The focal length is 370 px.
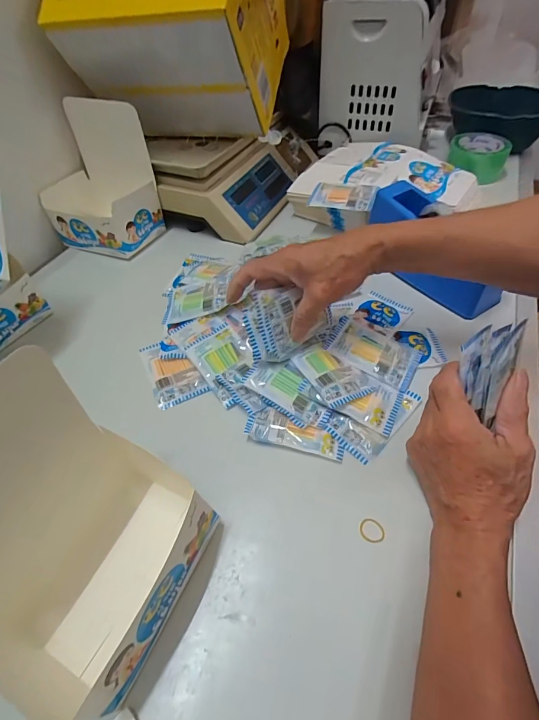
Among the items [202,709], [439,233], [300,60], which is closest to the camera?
[202,709]

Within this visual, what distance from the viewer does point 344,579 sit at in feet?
1.00

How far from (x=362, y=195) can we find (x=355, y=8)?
334mm

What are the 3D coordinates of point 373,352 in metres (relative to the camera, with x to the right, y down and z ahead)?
(0.121, -0.009, 0.432)

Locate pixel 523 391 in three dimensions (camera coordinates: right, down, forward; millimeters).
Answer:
(203, 25, 297)

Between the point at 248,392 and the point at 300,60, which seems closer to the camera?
the point at 248,392

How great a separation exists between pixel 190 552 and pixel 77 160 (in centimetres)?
64.4

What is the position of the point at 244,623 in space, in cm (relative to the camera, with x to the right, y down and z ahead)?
(-1.9, 20.2, 28.5)

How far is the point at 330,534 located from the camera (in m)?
0.32

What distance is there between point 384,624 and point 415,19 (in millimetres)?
849

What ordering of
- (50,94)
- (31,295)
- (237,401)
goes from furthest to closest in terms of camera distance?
(50,94) > (31,295) > (237,401)

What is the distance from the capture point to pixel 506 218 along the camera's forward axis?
0.31 meters

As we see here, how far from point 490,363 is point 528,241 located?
0.352ft

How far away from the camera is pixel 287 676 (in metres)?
0.27

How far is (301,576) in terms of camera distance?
0.31 m

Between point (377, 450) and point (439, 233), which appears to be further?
point (377, 450)

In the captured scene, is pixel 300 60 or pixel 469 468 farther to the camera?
pixel 300 60

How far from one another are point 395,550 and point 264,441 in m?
0.15

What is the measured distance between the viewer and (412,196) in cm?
51.6

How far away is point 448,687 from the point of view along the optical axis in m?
0.22

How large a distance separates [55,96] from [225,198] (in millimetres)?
279

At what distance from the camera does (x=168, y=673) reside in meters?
0.27

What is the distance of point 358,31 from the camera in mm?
646
